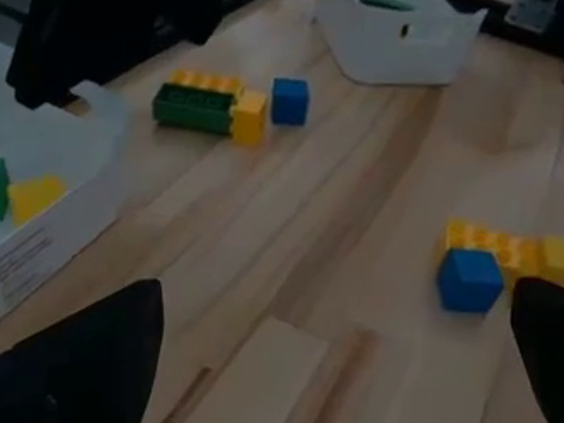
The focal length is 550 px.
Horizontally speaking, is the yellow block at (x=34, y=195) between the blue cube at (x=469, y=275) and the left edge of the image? yes
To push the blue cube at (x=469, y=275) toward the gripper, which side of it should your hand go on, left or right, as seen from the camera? right
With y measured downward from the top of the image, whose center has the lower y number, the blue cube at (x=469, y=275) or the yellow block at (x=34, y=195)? the yellow block
